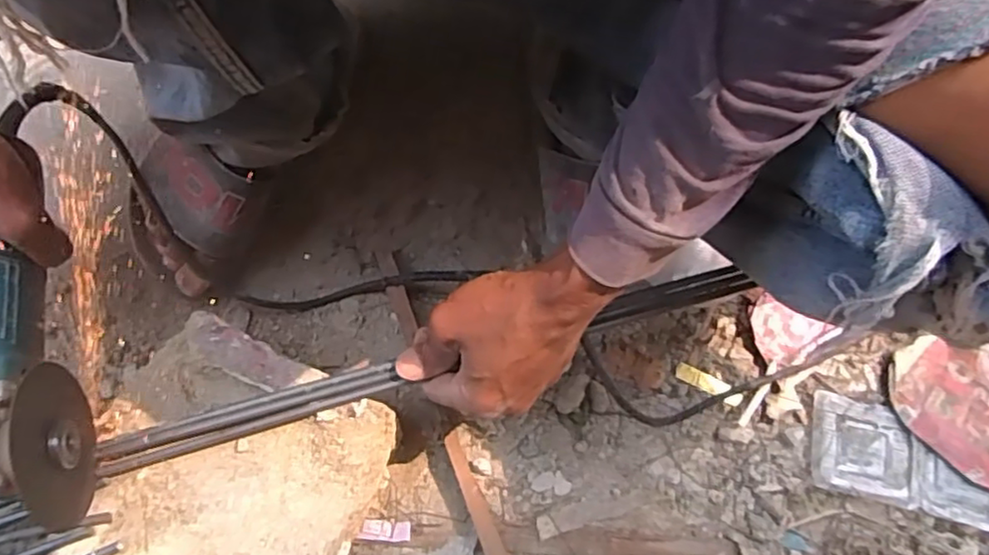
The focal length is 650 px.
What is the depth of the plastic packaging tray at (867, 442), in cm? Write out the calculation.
Endpoints: (815, 392), (912, 507)
Real span ≈ 12.4 cm
Span in pixels = √((912 - 815)² + (507 - 392)²) = 150 px
Distance = focal length · real span / span in pixels = 650 · 12.4 / 150 = 53.7 cm
